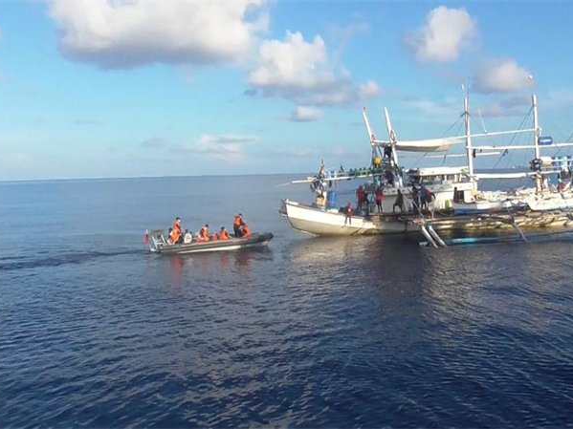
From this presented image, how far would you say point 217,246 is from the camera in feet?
146

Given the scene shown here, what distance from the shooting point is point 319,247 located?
4571 cm

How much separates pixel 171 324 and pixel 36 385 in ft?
23.6

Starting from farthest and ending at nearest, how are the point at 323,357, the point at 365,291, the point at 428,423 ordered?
the point at 365,291 → the point at 323,357 → the point at 428,423

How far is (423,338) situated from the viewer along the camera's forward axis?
21.7 meters

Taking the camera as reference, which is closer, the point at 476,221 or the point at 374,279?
the point at 374,279

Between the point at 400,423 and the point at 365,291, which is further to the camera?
the point at 365,291

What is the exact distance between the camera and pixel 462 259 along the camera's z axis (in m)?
37.5

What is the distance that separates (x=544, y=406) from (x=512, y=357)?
3630 millimetres

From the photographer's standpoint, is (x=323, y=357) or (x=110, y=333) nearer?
(x=323, y=357)

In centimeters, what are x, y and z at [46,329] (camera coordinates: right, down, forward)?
(-1174, 564, 2574)

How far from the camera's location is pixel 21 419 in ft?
55.5

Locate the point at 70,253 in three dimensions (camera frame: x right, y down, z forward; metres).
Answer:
(-19.78, 3.61, 48.01)

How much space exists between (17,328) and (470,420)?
72.1 feet

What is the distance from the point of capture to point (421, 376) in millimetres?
17977

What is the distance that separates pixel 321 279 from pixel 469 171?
24.1 m

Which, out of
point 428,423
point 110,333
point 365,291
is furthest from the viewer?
point 365,291

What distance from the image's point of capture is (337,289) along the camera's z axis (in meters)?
30.8

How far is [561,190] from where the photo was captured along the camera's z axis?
50369 millimetres

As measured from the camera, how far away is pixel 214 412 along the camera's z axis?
16.5 m

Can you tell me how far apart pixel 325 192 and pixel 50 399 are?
1414 inches

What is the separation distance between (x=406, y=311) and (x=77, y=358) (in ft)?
50.5

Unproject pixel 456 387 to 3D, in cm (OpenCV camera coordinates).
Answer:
(587, 598, 1701)
